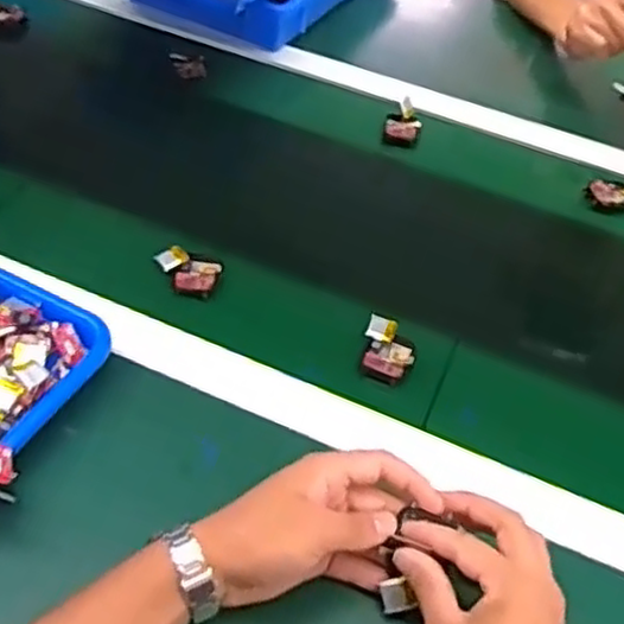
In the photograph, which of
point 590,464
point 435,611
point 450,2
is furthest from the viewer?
point 450,2

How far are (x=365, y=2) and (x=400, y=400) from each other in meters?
0.693

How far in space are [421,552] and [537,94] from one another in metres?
0.660

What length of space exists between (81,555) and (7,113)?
0.597m

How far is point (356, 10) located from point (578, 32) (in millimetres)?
357

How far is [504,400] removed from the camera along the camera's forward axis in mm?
622

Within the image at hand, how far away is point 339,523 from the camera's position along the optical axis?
47.3 cm

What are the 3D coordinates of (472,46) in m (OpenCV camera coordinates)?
(0.215, -0.353, 1.048)

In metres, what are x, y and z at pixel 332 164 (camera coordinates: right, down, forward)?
(0.022, -0.151, 0.817)

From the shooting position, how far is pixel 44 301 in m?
0.598

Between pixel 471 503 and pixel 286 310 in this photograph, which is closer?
pixel 471 503

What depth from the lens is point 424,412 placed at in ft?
1.980

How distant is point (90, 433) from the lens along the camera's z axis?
572 mm

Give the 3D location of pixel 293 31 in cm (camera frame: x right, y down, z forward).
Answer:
(-2.0, -32.0, 90.4)

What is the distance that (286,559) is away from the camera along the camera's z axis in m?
0.455

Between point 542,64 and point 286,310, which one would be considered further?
point 542,64

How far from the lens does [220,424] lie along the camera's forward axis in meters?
0.617

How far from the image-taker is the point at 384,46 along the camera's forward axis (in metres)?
1.090

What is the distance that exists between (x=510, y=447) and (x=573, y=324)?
63.8 cm

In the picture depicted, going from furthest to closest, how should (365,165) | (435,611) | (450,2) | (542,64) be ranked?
(450,2)
(542,64)
(365,165)
(435,611)

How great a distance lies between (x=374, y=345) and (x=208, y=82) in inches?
15.46

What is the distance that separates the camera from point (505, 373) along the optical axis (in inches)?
24.79

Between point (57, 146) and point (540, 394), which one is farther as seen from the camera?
point (57, 146)
